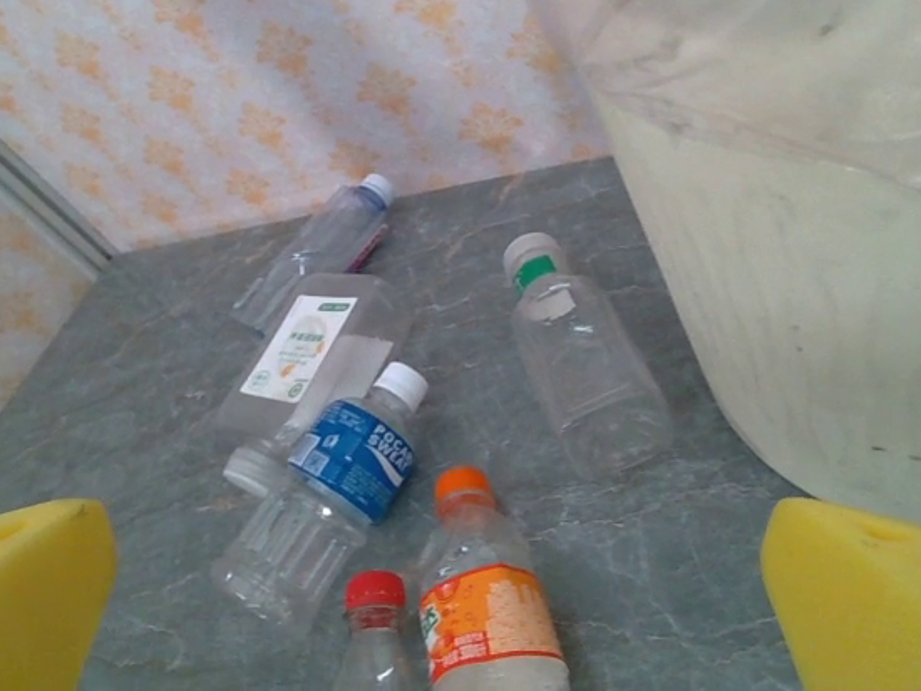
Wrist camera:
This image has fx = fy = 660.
> Seen from the camera, does reaching the orange-labelled bottle seen at x=489, y=606 from its left put the hand between the blue-labelled bottle seen at x=345, y=467 and the orange-labelled bottle seen at x=489, y=606?
yes
> Which has less clearance from the photo's bottom edge, the blue-labelled bottle seen at x=345, y=467 or the orange-labelled bottle seen at x=489, y=606?
the orange-labelled bottle
> If this photo were flipped top-to-bottom, which side of the blue-labelled bottle seen at x=345, y=467 would the orange-labelled bottle seen at x=489, y=606 be on: right or left?
right
